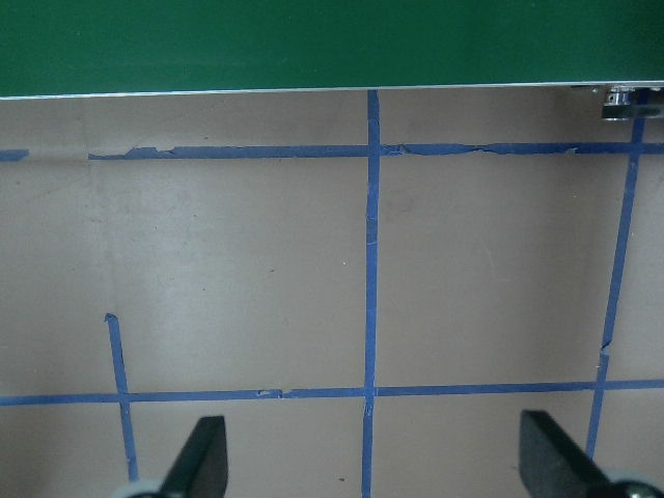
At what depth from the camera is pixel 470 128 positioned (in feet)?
1.393

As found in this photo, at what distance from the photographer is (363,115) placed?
1.374ft

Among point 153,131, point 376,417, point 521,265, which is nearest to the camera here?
point 153,131

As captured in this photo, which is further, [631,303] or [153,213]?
[631,303]

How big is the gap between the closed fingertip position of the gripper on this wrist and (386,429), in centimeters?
36.5

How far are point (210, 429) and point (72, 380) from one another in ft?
1.355

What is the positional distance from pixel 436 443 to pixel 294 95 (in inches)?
14.76

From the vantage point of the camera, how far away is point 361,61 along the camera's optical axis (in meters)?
0.340

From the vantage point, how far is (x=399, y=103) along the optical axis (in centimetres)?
41.7

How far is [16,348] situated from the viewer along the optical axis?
462mm

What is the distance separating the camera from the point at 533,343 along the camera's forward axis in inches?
18.90

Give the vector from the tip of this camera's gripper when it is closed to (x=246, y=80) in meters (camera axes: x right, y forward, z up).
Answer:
(-0.074, 0.180, 0.177)

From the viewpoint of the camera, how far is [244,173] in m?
0.428

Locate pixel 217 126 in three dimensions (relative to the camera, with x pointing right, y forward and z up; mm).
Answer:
(-101, 417, 106)

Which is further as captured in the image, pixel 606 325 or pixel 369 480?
pixel 369 480

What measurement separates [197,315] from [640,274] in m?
0.428

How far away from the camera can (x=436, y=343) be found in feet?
1.564

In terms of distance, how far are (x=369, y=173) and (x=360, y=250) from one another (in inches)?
2.81

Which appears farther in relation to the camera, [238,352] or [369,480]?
[369,480]

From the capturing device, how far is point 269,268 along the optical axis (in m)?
0.451

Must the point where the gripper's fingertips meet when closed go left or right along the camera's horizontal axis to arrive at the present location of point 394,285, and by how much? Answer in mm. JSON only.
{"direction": "right", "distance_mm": 46}

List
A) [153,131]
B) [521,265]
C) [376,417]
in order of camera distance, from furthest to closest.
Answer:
[376,417] > [521,265] > [153,131]

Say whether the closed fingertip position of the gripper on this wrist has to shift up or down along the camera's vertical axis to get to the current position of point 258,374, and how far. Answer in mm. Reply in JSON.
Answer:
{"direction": "down", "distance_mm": 66}

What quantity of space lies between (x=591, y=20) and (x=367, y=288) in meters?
0.278

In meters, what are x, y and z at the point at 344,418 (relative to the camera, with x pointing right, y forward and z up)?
(0.011, 0.494, -0.174)

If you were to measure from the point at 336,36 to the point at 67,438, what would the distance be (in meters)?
0.463

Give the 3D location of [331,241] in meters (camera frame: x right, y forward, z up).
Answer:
(-0.003, 0.447, 0.007)
